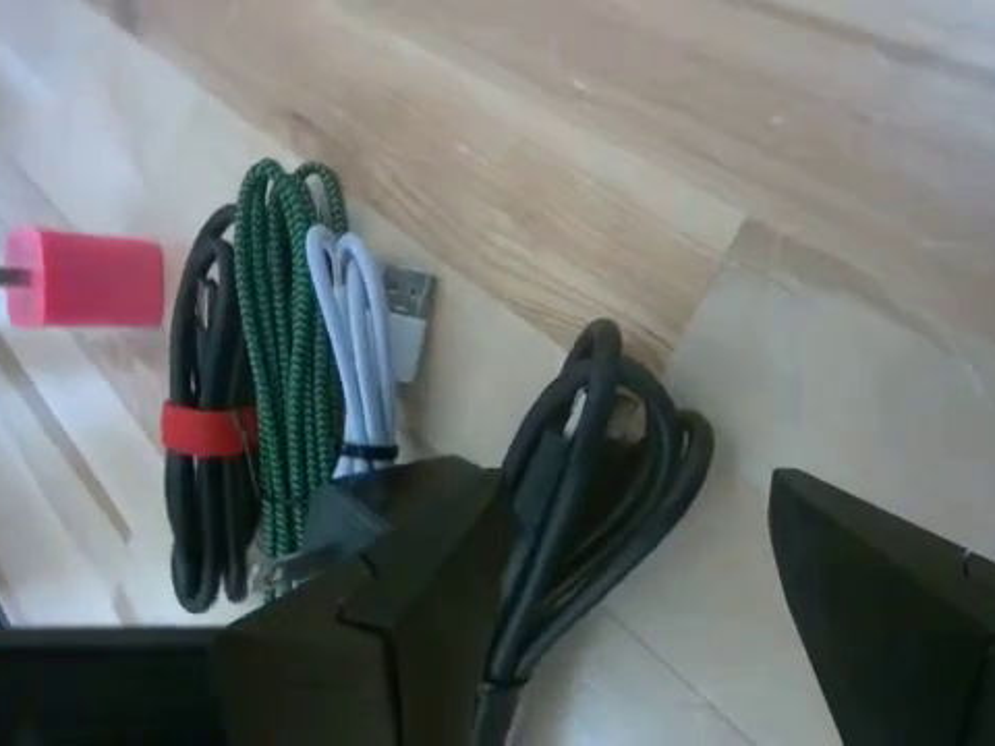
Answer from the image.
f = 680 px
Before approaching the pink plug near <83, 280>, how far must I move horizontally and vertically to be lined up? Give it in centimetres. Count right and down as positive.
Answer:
-18.1, -0.6
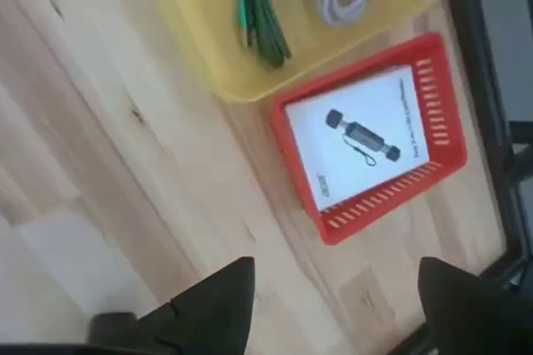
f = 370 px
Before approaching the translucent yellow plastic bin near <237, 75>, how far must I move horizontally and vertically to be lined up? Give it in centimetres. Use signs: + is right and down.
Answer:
-6.0, -5.0
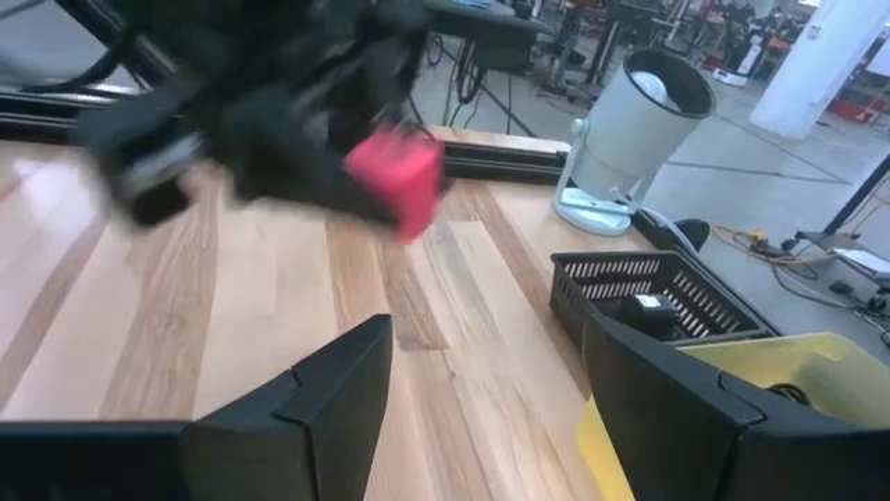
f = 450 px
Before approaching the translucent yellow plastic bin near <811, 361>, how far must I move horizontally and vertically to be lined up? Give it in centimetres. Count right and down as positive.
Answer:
29.2, 16.0
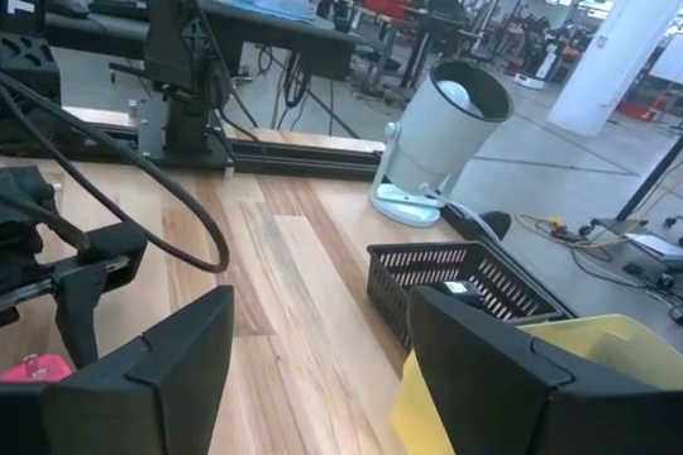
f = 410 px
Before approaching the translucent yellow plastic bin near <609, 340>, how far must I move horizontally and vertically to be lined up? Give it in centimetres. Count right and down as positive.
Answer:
28.7, 17.1
